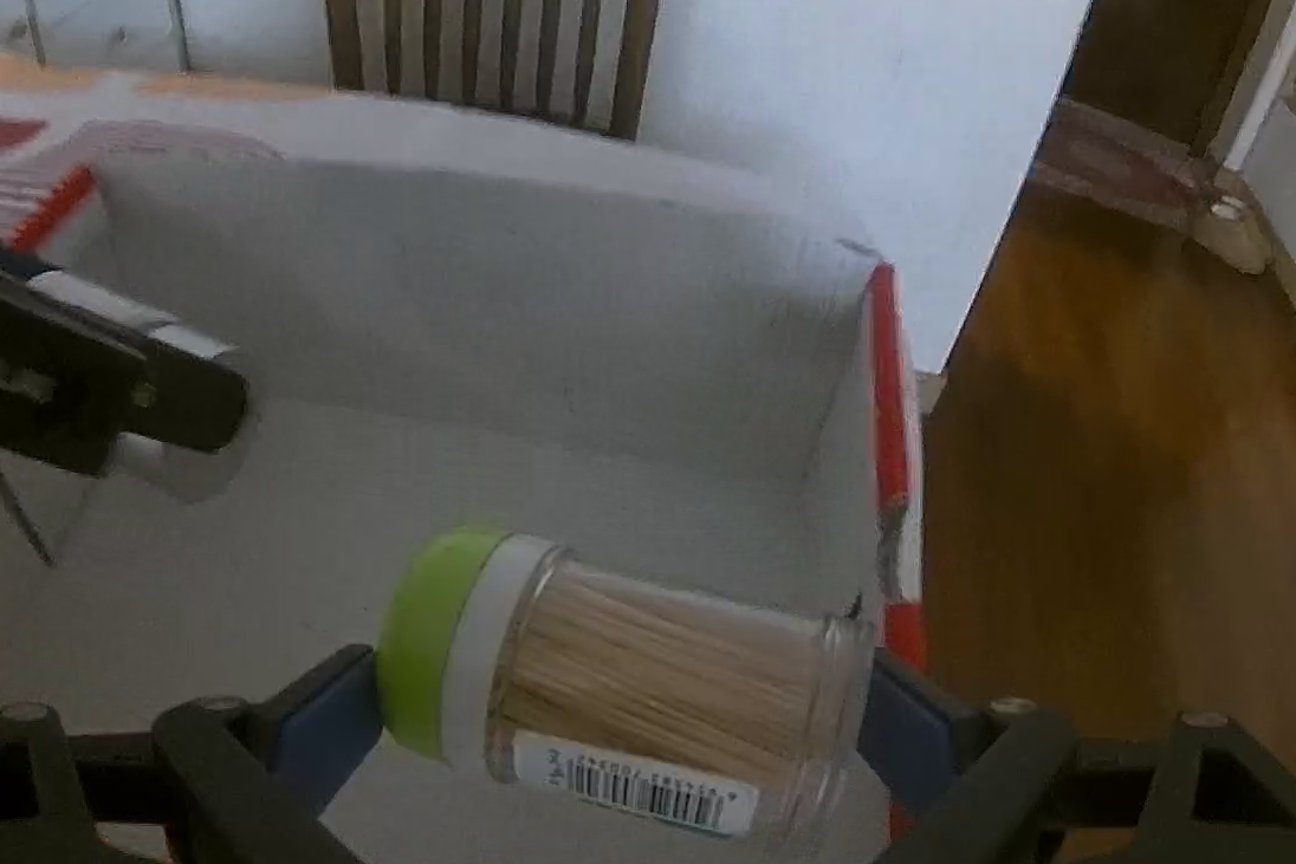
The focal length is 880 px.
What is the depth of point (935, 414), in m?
1.49
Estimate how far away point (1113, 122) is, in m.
2.35
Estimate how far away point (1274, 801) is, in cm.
6.5
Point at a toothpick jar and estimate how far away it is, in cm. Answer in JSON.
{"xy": [640, 677], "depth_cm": 11.5}
